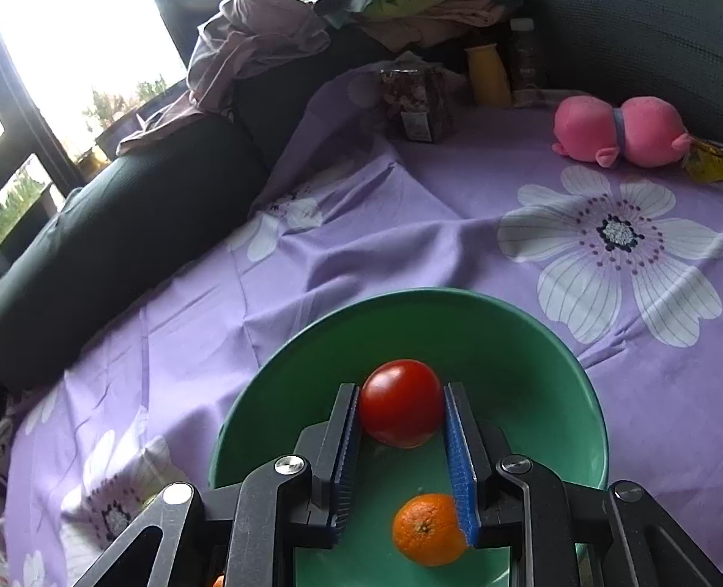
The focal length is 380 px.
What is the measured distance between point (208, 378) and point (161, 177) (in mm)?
372

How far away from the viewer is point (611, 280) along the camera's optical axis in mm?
264

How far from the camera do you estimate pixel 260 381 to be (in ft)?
0.755

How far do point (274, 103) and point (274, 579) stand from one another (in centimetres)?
63.4

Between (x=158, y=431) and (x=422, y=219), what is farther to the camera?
(x=422, y=219)

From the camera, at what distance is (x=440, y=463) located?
0.716 ft

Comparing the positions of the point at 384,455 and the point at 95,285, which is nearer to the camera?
the point at 384,455

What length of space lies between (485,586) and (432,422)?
137mm

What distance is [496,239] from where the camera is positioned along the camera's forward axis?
12.75 inches

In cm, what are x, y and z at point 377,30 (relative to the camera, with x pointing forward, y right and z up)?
(54.8, 1.4, 46.3)

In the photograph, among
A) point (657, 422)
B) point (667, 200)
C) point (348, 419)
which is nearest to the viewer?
point (348, 419)

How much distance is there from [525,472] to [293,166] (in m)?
0.569

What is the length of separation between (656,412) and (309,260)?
0.341 m

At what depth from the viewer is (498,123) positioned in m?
0.510

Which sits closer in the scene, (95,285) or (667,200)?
(667,200)

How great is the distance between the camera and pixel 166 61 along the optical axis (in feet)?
3.230

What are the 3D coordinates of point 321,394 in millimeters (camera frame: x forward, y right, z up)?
(251, -28, -69)

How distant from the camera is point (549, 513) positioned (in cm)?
5.9

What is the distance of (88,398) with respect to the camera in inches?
17.06

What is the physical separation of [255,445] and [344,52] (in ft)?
1.969

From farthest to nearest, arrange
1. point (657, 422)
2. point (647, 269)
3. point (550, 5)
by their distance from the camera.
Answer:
point (550, 5), point (647, 269), point (657, 422)

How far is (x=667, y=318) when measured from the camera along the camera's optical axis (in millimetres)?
219

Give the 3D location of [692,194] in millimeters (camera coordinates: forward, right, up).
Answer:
(294, 370, 116)
